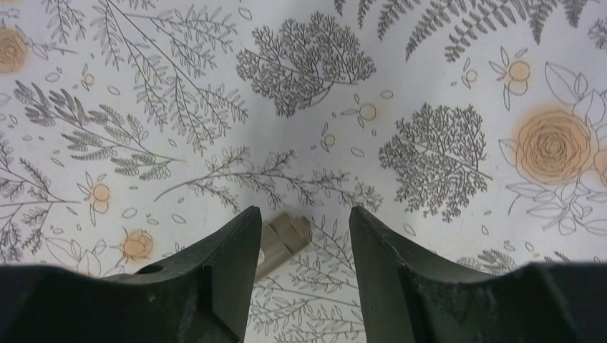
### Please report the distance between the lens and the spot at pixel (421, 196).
The spot at pixel (421, 196) appears at a camera distance of 16.8 cm.

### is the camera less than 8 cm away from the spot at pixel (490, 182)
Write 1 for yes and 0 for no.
0

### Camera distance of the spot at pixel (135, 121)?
The distance between the lens and the spot at pixel (135, 121) is 18.0 cm.

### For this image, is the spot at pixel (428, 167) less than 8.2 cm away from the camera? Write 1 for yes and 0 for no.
0

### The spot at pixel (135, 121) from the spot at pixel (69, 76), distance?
distance from the spot at pixel (135, 121) to the spot at pixel (69, 76) is roughly 5.0 cm

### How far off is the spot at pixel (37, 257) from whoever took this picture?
Measured from the camera, the spot at pixel (37, 257) is 19.0 cm away.

